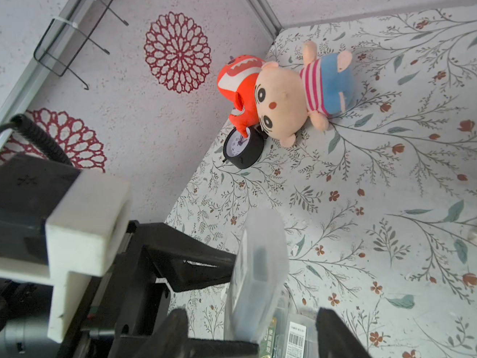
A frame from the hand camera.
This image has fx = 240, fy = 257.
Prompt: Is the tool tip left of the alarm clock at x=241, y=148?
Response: No.

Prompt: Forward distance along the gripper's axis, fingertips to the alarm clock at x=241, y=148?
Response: 425mm.

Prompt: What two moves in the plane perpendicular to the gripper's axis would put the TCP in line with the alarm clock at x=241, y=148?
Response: 26mm to the left, then 75mm down.

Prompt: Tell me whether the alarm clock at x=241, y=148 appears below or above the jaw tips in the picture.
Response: Above.

